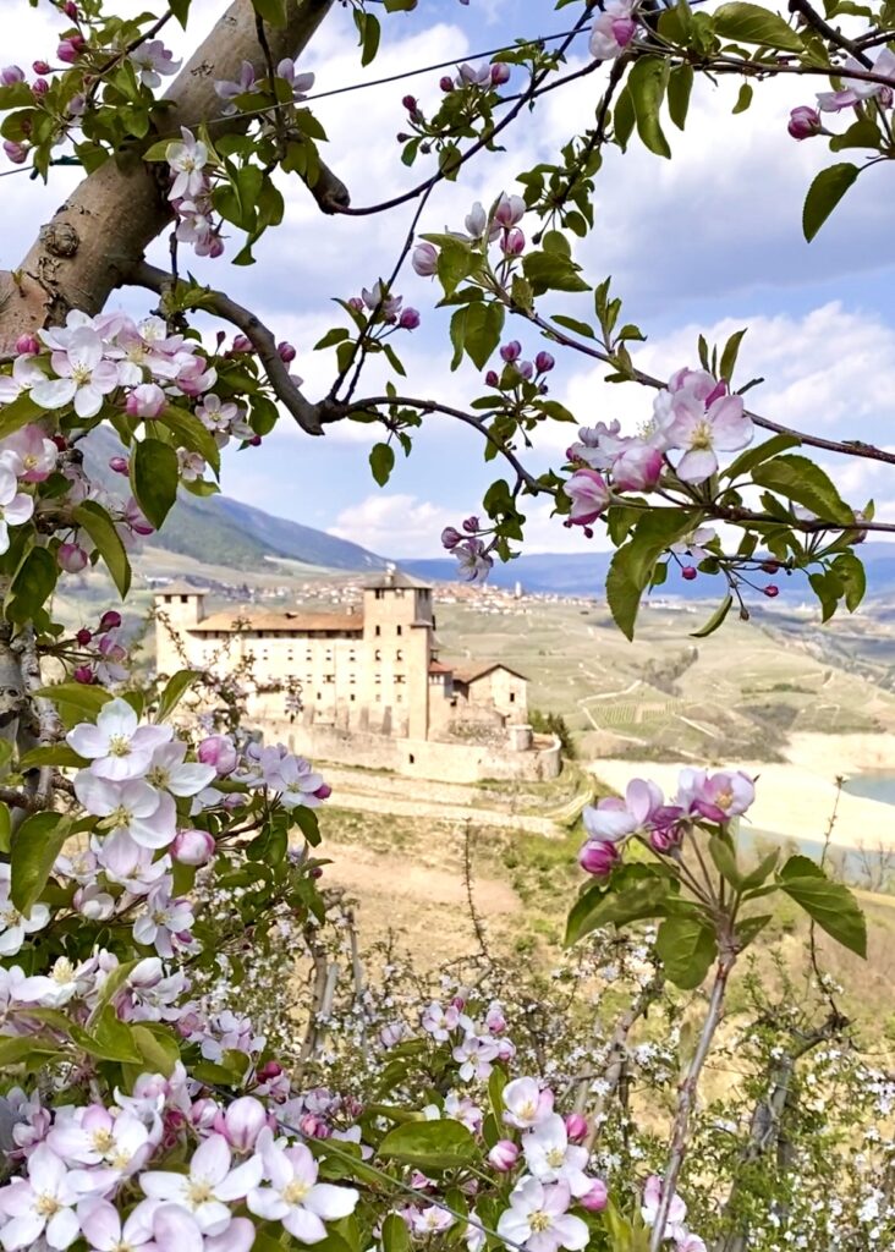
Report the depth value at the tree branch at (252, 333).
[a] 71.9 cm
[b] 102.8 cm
[b]
